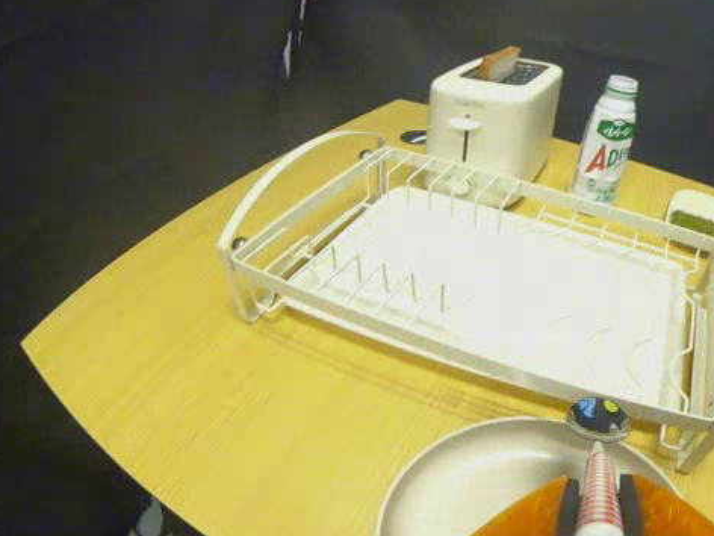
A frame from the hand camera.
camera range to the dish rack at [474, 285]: 46.2 centimeters.
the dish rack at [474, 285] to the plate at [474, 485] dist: 22.8 centimeters.
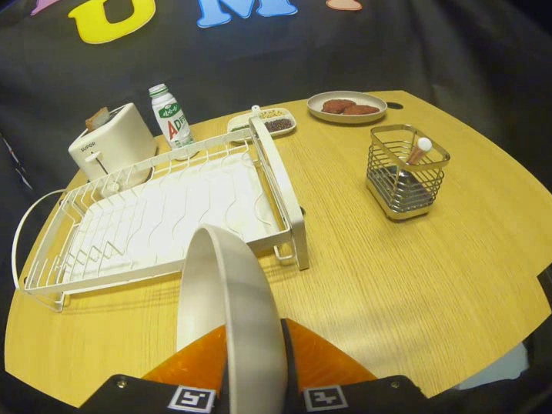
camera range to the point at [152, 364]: 19.3 centimeters.
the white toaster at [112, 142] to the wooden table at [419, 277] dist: 52.1 centimeters.
